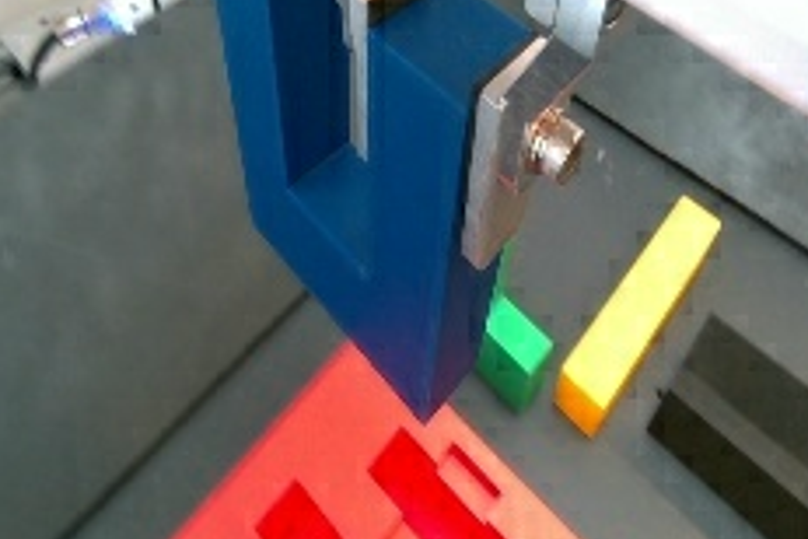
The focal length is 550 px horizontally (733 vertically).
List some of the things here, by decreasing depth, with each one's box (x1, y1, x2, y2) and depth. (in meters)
1. yellow rectangular block: [556, 196, 721, 438], 0.424 m
2. green block: [476, 294, 553, 410], 0.413 m

